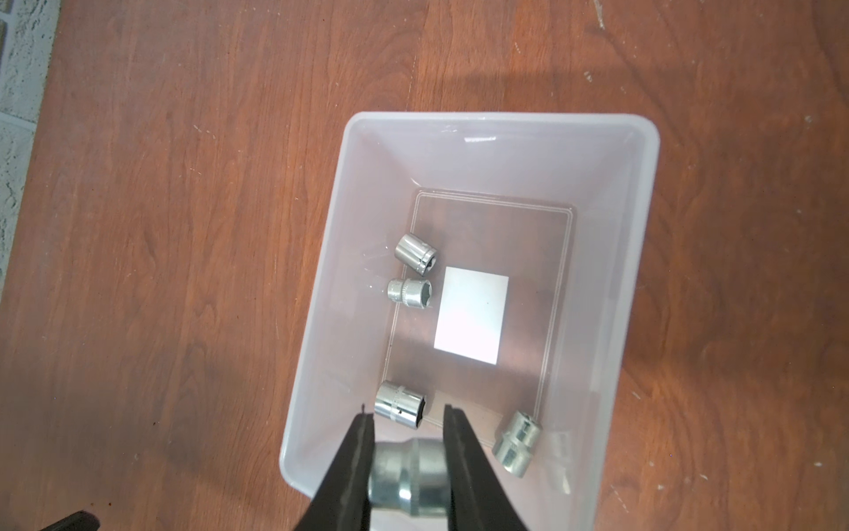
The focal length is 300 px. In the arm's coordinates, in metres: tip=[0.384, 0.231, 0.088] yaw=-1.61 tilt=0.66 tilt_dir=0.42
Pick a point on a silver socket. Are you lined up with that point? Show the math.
Silver socket: at (408, 479)
Spot straight below the gripper: (412, 430)
Offset right in the image ≈ 0.008 m
Offset up in the image ≈ -0.001 m
Image right, in the arm's axes = (cos(yaw), sin(yaw)) = (cos(-1.61), sin(-1.61)) = (-0.039, -0.999)
Image up, in the arm's axes = (-sin(yaw), cos(yaw)) = (0.999, -0.039)
Move = offset right × image right + offset up × image up = 0.008 × (-0.039, -0.999) + (-0.001) × (0.999, -0.039) = (-0.001, -0.008) m
Goal = tip + move = (0.384, 0.231) + (-0.001, -0.008) = (0.383, 0.223) m
Length of the move = √((-0.001)² + (-0.008)²) = 0.008 m
Lined up (within 0.02 m)? 0.008 < 0.02, so yes
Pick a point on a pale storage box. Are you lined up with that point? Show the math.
Pale storage box: at (638, 229)
Spot straight below the gripper: (412, 430)
Offset right in the image ≈ 0.068 m
Offset up in the image ≈ 0.059 m
Image right, in the arm's axes = (cos(yaw), sin(yaw)) = (cos(-1.61), sin(-1.61)) = (-0.039, -0.999)
Image up, in the arm's axes = (-sin(yaw), cos(yaw)) = (0.999, -0.039)
Move = offset right × image right + offset up × image up = 0.068 × (-0.039, -0.999) + 0.059 × (0.999, -0.039) = (0.056, -0.070) m
Goal = tip + move = (0.384, 0.231) + (0.056, -0.070) = (0.440, 0.161) m
Length of the move = √(0.056² + (-0.070)²) = 0.090 m
Lined up (within 0.02 m)? 0.090 ≥ 0.02, so no
